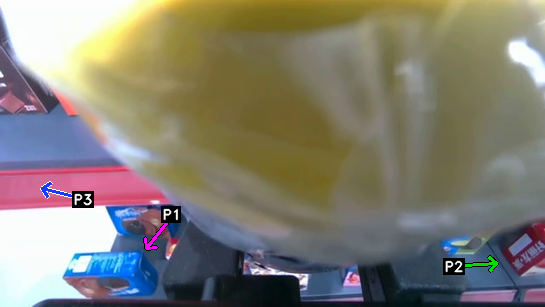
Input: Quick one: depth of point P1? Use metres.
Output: 0.584
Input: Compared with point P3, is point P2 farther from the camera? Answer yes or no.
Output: yes
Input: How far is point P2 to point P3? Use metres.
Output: 0.781
